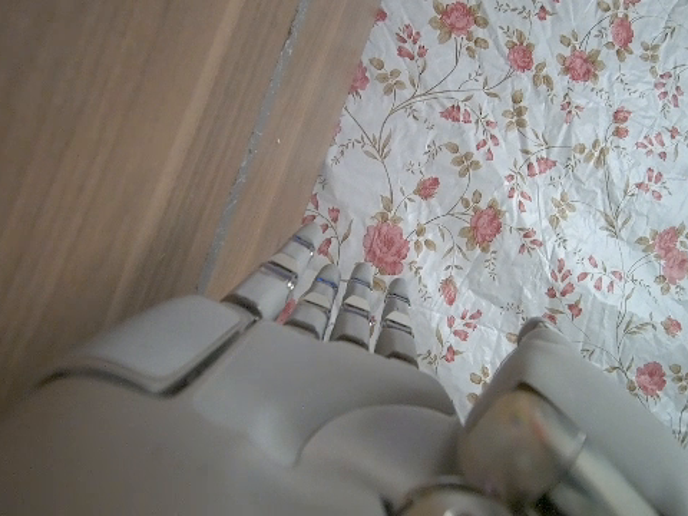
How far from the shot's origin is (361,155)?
21.10 inches

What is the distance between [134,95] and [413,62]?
0.51m

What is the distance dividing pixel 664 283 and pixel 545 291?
241 mm

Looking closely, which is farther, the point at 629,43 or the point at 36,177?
the point at 629,43

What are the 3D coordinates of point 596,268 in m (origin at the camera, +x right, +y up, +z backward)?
(0.457, -0.018, -0.525)

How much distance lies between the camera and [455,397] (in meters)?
0.52

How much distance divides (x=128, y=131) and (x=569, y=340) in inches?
25.57

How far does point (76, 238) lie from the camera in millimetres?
138

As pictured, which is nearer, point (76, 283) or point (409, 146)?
point (76, 283)

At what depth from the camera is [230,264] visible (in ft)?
0.97

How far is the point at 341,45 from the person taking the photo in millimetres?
402

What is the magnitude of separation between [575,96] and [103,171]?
0.69m

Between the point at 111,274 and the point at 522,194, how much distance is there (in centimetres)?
57.5

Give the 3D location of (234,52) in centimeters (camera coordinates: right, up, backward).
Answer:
(-6.2, 10.9, -19.6)

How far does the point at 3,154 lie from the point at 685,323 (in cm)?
85.5

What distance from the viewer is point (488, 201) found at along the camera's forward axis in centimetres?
53.3

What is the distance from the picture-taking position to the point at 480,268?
0.53m

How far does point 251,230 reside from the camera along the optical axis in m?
0.32

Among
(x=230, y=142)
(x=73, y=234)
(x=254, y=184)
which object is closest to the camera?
(x=73, y=234)

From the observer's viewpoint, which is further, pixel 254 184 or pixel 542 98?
pixel 542 98

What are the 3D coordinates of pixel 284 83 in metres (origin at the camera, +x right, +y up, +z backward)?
(-0.047, 0.133, -0.276)

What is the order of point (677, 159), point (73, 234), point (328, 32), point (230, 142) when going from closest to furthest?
point (73, 234) → point (230, 142) → point (328, 32) → point (677, 159)

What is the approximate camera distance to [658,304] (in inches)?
20.56
